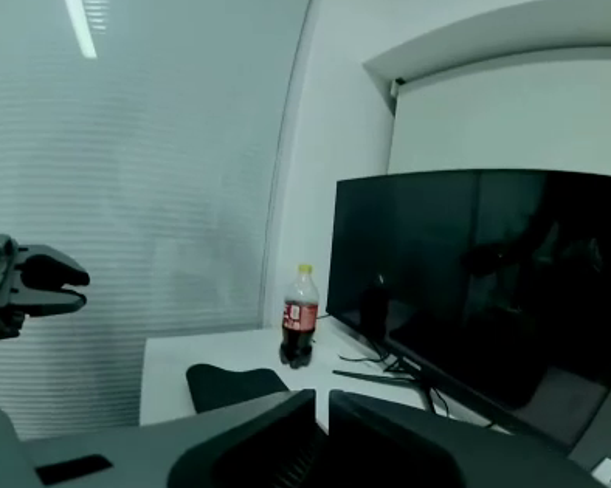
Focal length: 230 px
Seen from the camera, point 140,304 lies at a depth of 0.564 m.
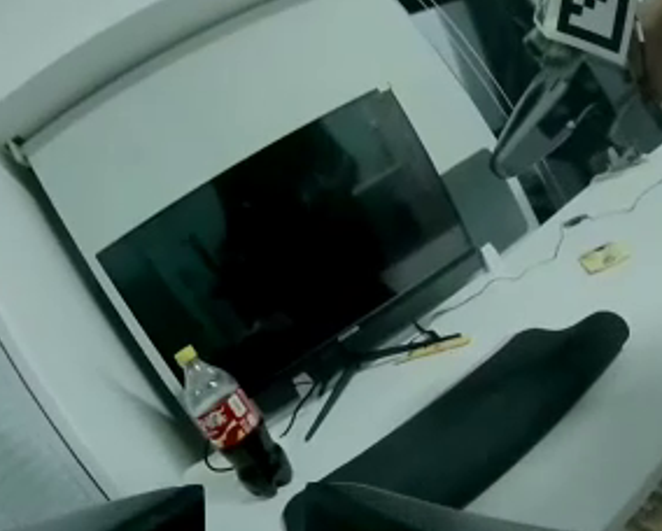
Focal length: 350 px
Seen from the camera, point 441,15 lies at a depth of 1.323 m.
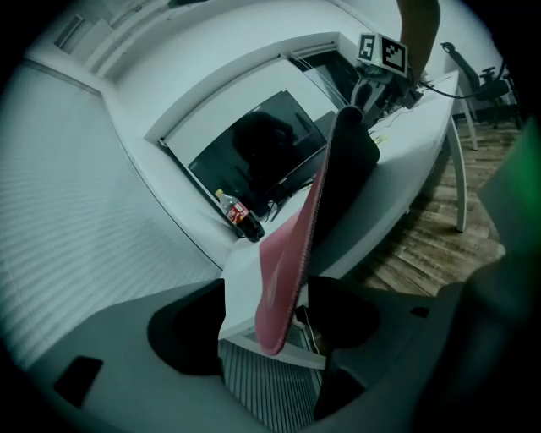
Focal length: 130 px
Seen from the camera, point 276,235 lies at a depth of 0.422 m.
